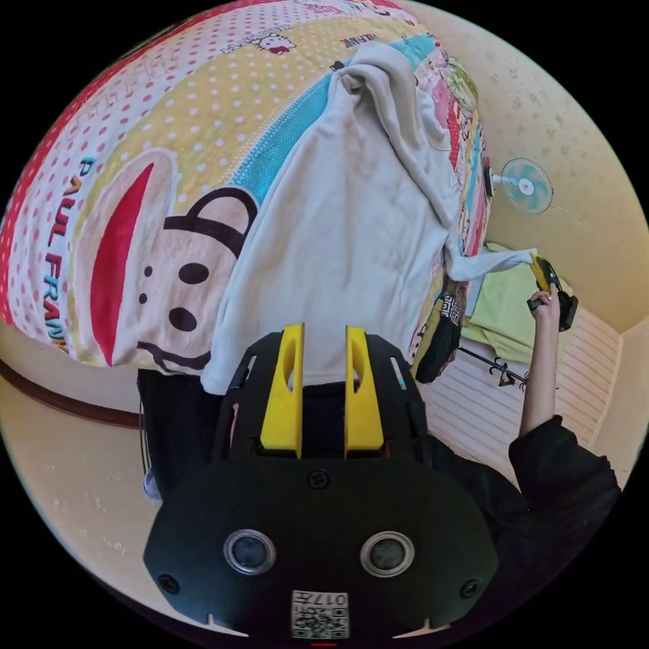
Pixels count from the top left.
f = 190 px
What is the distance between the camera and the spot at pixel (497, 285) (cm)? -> Approximately 125.5 cm
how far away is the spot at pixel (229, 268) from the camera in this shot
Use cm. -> Approximately 14.2 cm
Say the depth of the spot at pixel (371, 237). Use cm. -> Approximately 25.1 cm
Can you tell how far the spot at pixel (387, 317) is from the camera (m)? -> Approximately 0.344 m
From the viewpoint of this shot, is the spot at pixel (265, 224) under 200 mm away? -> Yes
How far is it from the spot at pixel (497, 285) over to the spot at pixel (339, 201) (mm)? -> Approximately 1847 mm
